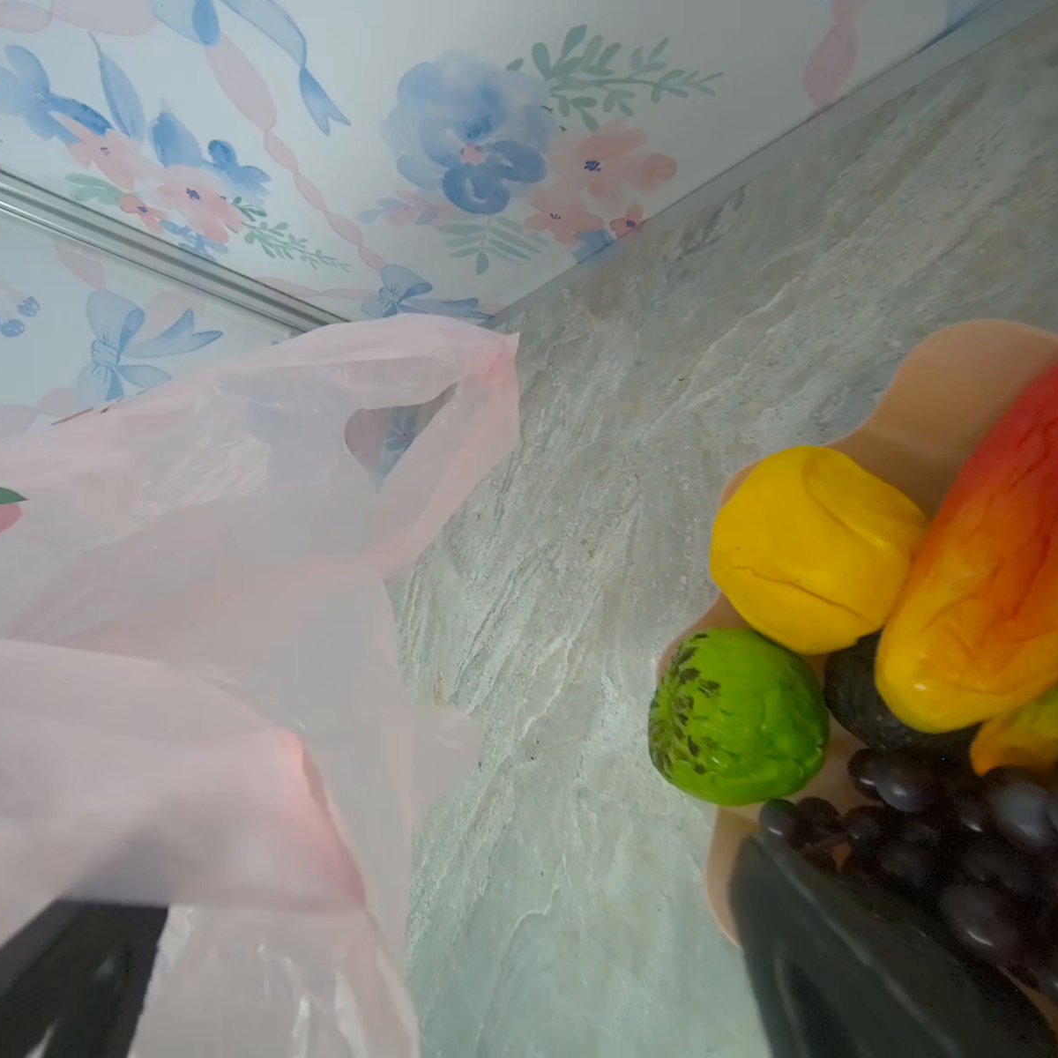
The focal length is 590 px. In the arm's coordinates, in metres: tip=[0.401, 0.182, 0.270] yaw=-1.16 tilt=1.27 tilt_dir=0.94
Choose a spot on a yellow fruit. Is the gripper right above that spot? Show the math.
Yellow fruit: pixel (814, 549)
Spot straight below the gripper: (977, 881)
Gap right in the picture: about -0.007 m
Gap up in the picture: about 0.100 m
Picture right, in the arm's axes = (cos(yaw), sin(yaw)) = (cos(-1.16), sin(-1.16)) = (0.399, -0.917)
Picture up, in the arm's axes = (-sin(yaw), cos(yaw)) = (0.917, 0.399)
Move = gap right * picture right + gap up * picture up = -0.007 * (0.399, -0.917) + 0.100 * (0.917, 0.399) = (0.089, 0.046) m
New position = tip + move = (0.401, 0.182) + (0.089, 0.046) = (0.490, 0.228) m
Distance to move = sqrt(0.089^2 + 0.046^2) = 0.100 m
Lined up (within 0.02 m)? 0.100 >= 0.02, so no
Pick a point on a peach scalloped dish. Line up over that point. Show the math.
Peach scalloped dish: pixel (959, 384)
Spot straight below the gripper: (977, 881)
Gap right in the picture: about 0.044 m (measured in the arm's xy plane; from this camera angle, the point appears left of the landing spot)
Gap up in the picture: about 0.154 m
Picture right, in the arm's axes = (cos(yaw), sin(yaw)) = (cos(-1.16), sin(-1.16)) = (0.399, -0.917)
Picture up, in the arm's axes = (-sin(yaw), cos(yaw)) = (0.917, 0.399)
Move = gap right * picture right + gap up * picture up = 0.044 * (0.399, -0.917) + 0.154 * (0.917, 0.399) = (0.159, 0.021) m
New position = tip + move = (0.401, 0.182) + (0.159, 0.021) = (0.560, 0.203) m
Distance to move = sqrt(0.159^2 + 0.021^2) = 0.160 m
Already lined up (within 0.02 m)? 0.160 >= 0.02, so no
